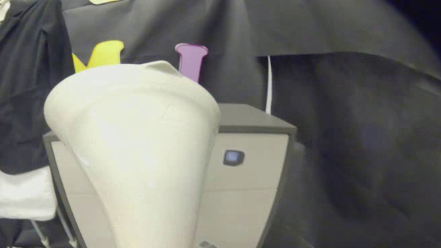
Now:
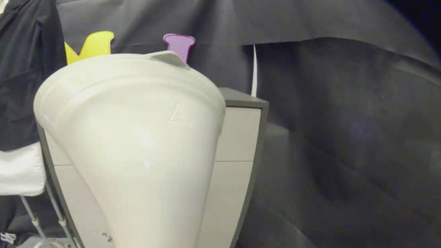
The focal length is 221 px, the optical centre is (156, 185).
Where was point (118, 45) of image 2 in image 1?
[128, 56]
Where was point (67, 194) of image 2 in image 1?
[82, 221]
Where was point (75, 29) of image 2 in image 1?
[83, 38]
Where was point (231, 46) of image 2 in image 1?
[246, 57]
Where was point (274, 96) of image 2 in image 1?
[290, 111]
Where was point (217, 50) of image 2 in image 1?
[231, 61]
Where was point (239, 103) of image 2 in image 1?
[266, 129]
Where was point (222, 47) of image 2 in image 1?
[236, 58]
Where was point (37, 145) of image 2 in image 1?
[46, 169]
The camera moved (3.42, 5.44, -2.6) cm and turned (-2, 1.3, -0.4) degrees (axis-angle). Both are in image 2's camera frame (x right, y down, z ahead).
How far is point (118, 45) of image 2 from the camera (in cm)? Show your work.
Same point in image 1: (128, 56)
Lens distortion: too large to triangulate
Depth by eye ≈ 73.9 cm
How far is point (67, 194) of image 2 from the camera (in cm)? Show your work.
Same point in image 1: (82, 221)
Lens distortion: too large to triangulate
Depth by eye ≈ 53.5 cm
